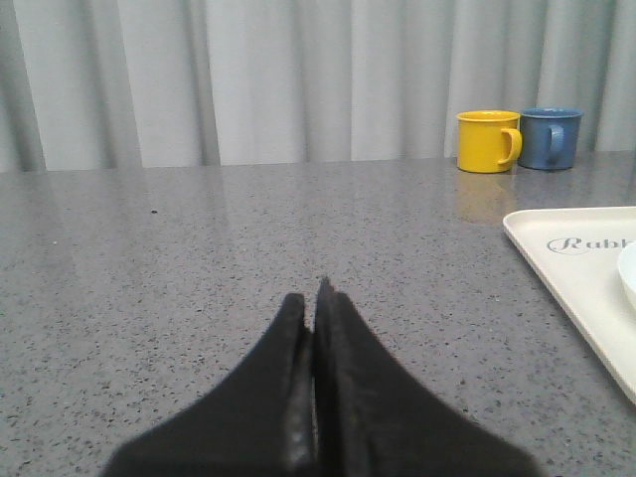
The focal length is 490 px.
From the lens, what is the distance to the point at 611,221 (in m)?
0.430

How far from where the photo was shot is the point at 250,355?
0.290ft

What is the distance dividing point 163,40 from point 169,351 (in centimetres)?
51.9

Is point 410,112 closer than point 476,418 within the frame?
No

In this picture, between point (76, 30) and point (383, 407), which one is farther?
point (76, 30)

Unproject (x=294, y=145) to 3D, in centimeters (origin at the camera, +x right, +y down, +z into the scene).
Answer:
(-3.6, -10.5, 71.7)

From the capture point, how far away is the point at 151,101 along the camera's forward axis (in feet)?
2.312

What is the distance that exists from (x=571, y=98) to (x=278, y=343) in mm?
704

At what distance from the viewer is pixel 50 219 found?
0.540 m

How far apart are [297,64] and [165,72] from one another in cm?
18.7

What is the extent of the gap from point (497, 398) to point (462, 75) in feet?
1.732

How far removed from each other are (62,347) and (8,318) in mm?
69

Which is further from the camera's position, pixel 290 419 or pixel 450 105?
pixel 450 105

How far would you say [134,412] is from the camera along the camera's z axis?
0.241 metres

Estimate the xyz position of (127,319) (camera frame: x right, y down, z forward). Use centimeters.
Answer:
(-12.7, 6.8, 32.5)

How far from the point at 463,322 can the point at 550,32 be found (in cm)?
51.4

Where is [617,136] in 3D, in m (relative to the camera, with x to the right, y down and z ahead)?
(0.417, -0.112, 0.687)

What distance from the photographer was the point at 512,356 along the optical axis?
0.265 metres

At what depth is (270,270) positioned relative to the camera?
381 millimetres

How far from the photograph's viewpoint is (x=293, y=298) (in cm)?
12.0

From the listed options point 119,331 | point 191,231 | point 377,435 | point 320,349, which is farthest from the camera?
point 191,231

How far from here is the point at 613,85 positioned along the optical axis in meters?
0.666

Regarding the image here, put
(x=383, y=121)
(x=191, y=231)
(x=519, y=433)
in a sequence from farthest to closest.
(x=383, y=121) > (x=191, y=231) > (x=519, y=433)
